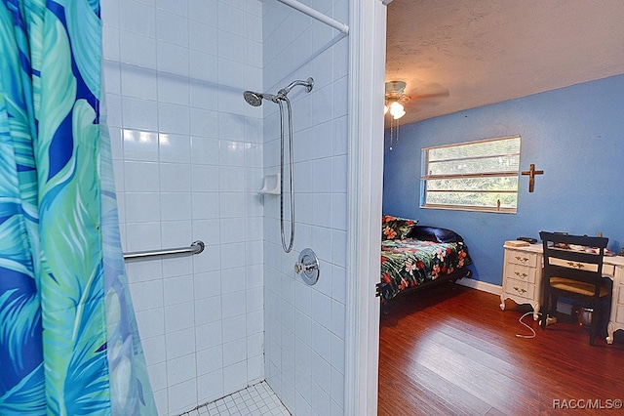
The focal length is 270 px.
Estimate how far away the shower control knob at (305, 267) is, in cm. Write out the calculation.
Edge pixels: (306, 248), (310, 286)
True span ≈ 19.1 cm
Span in the image = √((310 - 306)² + (286 - 248)²) = 38 px
Distance from the camera = focal length × true span / span in the image = 270 × 19.1 / 38 = 135.7 cm
